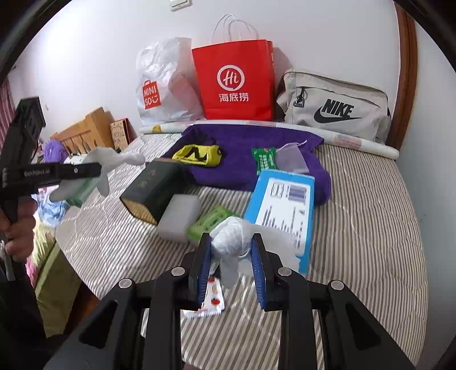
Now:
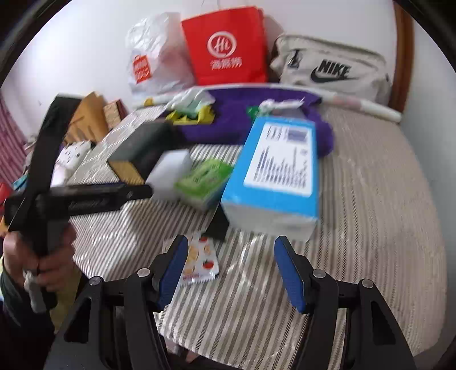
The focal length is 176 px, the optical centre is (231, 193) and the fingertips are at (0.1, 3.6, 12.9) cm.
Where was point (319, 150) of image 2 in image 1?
[316, 201]
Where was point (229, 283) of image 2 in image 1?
[232, 317]
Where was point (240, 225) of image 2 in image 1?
[243, 270]
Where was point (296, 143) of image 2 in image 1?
[296, 202]
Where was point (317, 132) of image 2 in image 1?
[315, 185]
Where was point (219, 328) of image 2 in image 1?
[223, 351]
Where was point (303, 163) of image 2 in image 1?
[300, 224]
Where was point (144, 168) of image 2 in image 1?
[156, 209]
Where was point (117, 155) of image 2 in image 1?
[130, 193]
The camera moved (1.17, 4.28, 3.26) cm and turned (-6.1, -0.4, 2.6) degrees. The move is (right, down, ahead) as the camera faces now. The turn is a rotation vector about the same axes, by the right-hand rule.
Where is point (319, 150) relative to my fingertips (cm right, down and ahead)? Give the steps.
In image 1: (316, 201)
Lens distortion: too large to triangulate
Depth by eye ≈ 24.2 cm
Right of the camera ≈ 13.7 cm
Down from the camera ≈ -6.7 cm
From the fingertips = (right, down, depth) - fingertips = (13.7, -6.7, 24.2) - (0.1, 3.6, 12.9) = (13.6, -10.3, 11.3) cm
Would the fingertips close on that exact spot? no
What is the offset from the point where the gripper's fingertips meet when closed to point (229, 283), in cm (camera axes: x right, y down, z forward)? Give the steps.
In image 1: (232, 317)
Lens distortion: too large to triangulate
Depth by eye ≈ 16.6 cm
Right of the camera ≈ -0.3 cm
Down from the camera ≈ 9.4 cm
From the fingertips = (right, down, depth) - fingertips = (-0.3, 9.4, 16.6) - (0.1, 3.6, 12.9) = (-0.4, 5.8, 3.7) cm
Would the fingertips close on that exact spot? no
